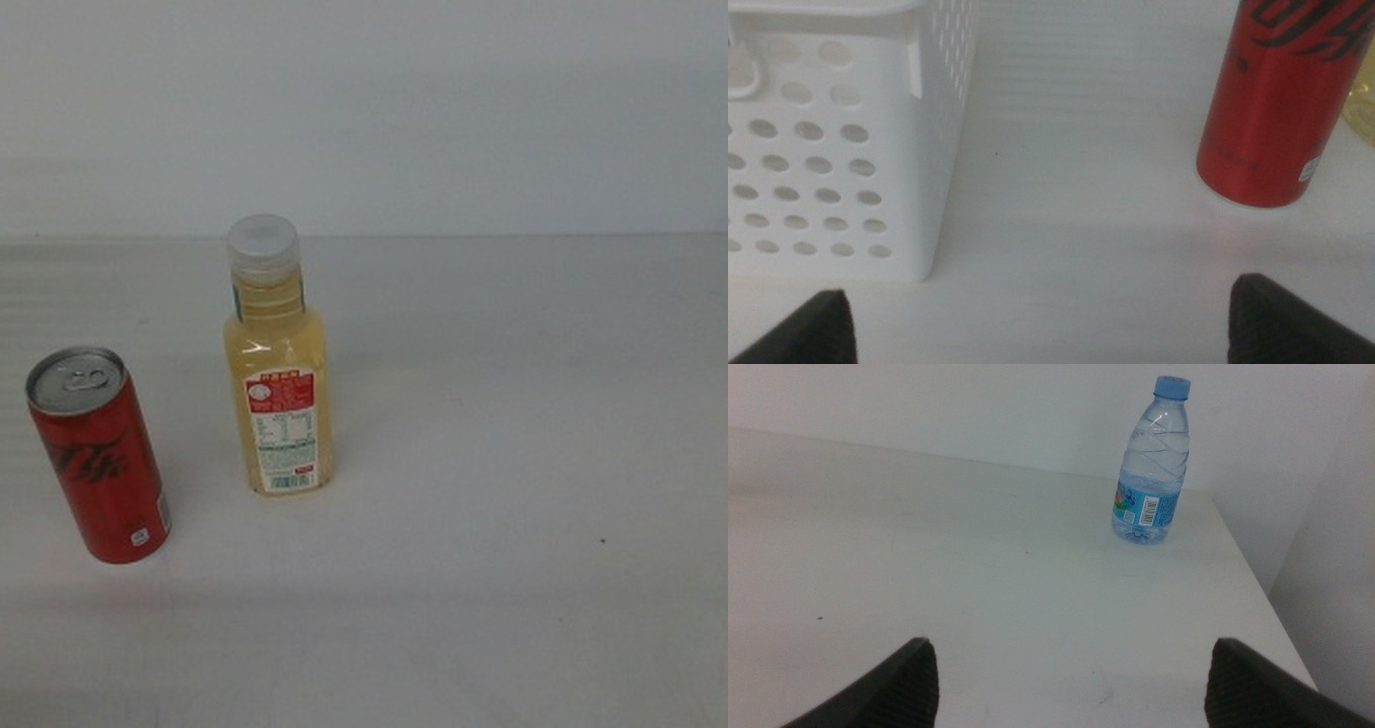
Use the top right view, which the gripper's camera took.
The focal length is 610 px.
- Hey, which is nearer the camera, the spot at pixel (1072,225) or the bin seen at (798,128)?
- the bin seen at (798,128)
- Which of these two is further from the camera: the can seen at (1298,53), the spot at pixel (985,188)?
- the spot at pixel (985,188)
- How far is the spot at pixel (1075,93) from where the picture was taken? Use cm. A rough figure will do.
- about 39 cm
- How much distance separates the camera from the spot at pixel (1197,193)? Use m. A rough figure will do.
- about 0.33 m
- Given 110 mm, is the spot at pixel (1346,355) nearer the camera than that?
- yes
